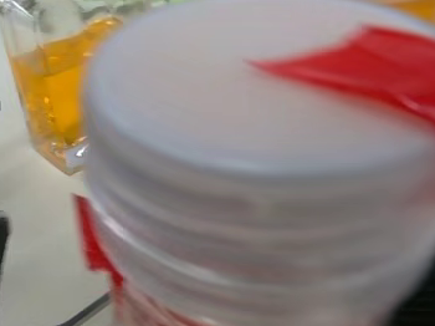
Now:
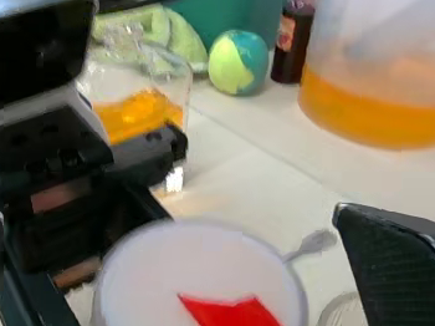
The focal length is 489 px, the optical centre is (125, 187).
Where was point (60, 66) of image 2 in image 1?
moved
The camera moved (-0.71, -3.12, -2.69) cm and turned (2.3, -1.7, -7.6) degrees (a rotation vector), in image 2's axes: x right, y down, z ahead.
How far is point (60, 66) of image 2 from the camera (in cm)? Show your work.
In image 1: it moved, so can't triangulate
Depth ≈ 13.8 cm
